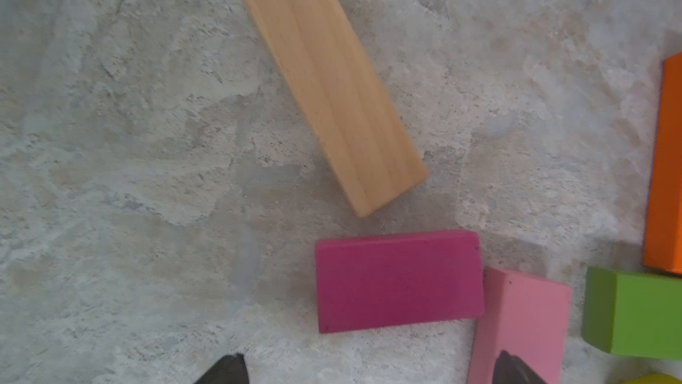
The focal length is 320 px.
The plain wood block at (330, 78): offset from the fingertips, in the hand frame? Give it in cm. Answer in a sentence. The gripper-frame move from the fingertips to the plain wood block at (330, 78) is 1.4 centimetres to the left, 6.8 centimetres up and 5.1 centimetres forward.
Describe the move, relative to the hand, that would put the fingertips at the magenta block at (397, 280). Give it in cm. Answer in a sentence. The three-part move needed to put the fingertips on the magenta block at (397, 280) is 0.9 centimetres to the right, 1.0 centimetres up and 2.2 centimetres forward.
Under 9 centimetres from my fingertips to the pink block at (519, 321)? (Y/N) Y.
